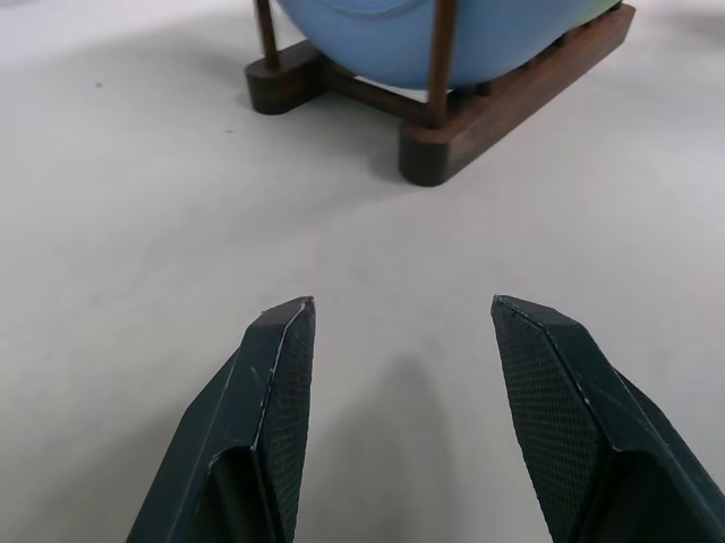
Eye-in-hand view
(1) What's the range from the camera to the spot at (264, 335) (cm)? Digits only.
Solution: 7.9
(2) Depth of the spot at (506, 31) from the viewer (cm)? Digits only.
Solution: 15.4
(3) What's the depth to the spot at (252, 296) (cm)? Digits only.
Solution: 13.6
